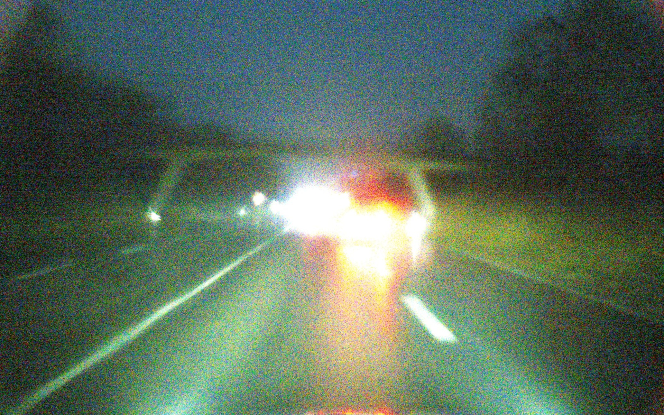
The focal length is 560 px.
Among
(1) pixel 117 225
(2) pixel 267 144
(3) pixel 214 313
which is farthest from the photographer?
(2) pixel 267 144

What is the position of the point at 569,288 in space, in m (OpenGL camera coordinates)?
(4.77, -1.65, -11.51)

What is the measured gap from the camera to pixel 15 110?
96.4ft

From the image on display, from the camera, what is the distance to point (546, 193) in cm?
2806

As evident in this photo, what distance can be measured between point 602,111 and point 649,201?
7653mm

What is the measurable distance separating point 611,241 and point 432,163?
93.7 ft

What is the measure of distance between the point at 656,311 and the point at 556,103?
19.0m

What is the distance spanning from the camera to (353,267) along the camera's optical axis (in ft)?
70.4

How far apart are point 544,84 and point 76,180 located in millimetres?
27487

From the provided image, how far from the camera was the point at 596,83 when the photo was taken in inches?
847

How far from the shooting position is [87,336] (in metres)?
6.52

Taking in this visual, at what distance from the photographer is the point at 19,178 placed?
25717 millimetres

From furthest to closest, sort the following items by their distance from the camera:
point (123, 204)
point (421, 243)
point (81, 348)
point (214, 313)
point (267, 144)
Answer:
point (267, 144), point (123, 204), point (421, 243), point (214, 313), point (81, 348)

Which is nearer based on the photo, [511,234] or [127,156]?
[511,234]

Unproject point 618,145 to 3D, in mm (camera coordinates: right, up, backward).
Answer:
(10728, 2155, -21314)

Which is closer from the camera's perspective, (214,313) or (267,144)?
(214,313)

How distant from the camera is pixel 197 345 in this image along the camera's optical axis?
6.23 meters

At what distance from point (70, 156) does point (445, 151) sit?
27.4m

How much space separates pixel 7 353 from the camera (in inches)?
225

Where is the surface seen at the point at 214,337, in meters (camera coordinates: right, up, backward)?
(-1.44, -1.48, -6.51)

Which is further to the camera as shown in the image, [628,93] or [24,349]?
[628,93]

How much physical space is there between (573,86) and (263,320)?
23.1 metres

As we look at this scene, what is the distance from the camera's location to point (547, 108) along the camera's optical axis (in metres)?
26.5
